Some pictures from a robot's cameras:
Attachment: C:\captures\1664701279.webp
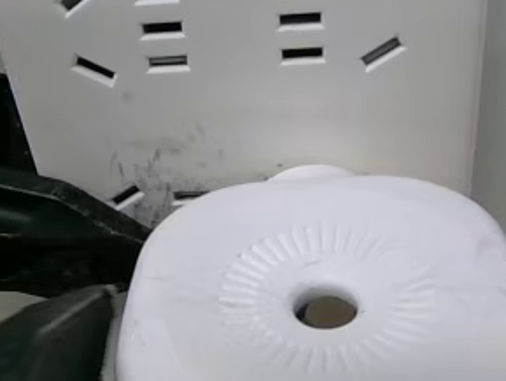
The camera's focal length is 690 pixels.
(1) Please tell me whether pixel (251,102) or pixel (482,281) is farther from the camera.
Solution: Pixel (251,102).
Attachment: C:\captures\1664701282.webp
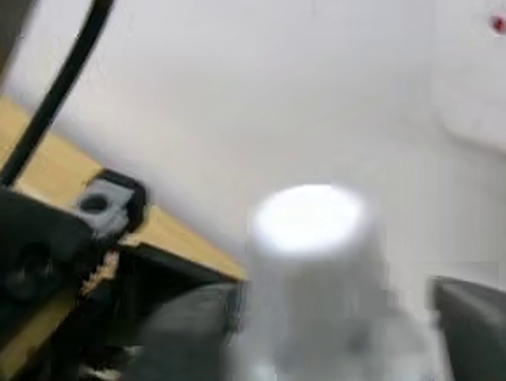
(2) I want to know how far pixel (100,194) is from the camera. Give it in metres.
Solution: 0.16 meters.
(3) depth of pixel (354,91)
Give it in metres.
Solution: 0.30 meters.
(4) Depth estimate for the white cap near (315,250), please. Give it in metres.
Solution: 0.07 meters.
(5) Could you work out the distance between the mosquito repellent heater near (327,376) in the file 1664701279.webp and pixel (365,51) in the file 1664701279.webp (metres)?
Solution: 0.06 meters.
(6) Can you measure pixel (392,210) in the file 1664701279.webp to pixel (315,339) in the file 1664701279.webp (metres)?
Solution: 0.03 meters.
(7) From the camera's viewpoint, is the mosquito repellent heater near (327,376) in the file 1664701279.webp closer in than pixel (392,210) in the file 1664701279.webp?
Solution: Yes.
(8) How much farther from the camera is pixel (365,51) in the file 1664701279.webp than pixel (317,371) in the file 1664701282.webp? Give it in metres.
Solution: 0.04 meters.
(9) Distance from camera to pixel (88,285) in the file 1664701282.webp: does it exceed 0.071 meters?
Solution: Yes.
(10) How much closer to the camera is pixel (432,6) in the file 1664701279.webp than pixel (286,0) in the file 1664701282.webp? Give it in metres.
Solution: 0.20 meters.
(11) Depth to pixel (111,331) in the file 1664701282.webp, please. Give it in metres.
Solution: 0.15 meters.
